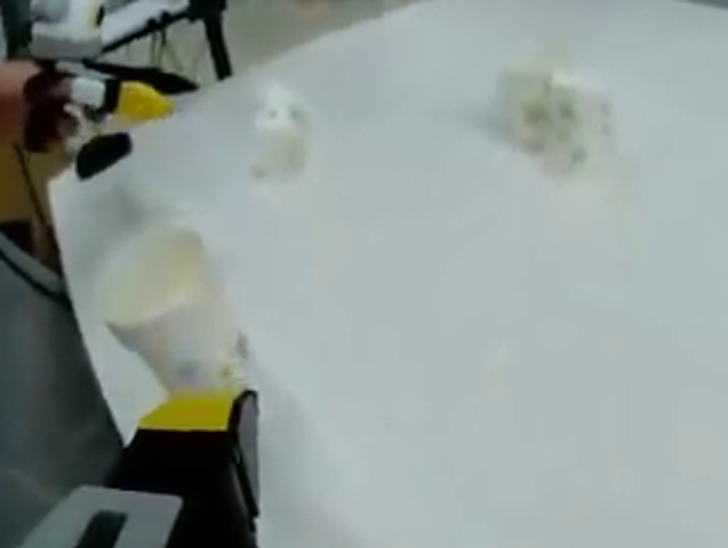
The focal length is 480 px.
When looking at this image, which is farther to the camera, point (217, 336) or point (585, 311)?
point (585, 311)

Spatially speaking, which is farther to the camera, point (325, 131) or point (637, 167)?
point (325, 131)

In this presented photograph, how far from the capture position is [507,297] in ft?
0.985

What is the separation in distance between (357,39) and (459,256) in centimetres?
59.9

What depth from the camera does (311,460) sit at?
9.94 inches

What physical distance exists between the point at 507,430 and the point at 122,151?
61.2cm

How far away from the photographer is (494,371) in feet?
0.869

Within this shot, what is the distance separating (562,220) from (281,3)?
574.2 centimetres

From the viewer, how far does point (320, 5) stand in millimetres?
4540

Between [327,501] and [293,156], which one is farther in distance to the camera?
[293,156]

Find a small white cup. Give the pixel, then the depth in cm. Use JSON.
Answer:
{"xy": [281, 133], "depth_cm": 45.0}

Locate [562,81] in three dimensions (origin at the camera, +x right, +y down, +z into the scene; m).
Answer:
(0.152, -0.152, 0.335)

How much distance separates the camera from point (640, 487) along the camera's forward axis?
0.625ft

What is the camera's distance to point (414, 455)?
0.241 metres

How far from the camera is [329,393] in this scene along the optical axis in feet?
0.923

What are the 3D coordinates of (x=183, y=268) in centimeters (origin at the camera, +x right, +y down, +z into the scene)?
(-9.1, 0.1, 23.0)

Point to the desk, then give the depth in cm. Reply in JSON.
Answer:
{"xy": [683, 318], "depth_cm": 24.8}

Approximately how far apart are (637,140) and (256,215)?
14.46 inches

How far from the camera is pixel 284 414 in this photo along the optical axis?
27.7cm

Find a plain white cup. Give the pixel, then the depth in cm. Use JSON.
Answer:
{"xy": [172, 307], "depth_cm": 21.6}
